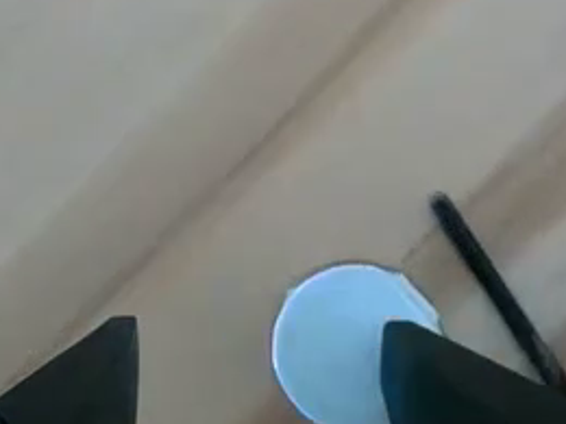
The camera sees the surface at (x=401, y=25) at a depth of 0.225 m.
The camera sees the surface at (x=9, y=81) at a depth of 0.227 m.
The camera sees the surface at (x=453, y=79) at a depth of 0.222 m.
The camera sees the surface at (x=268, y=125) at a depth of 0.222 m.
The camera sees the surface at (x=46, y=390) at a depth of 0.077 m.
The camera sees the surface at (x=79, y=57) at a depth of 0.227 m.
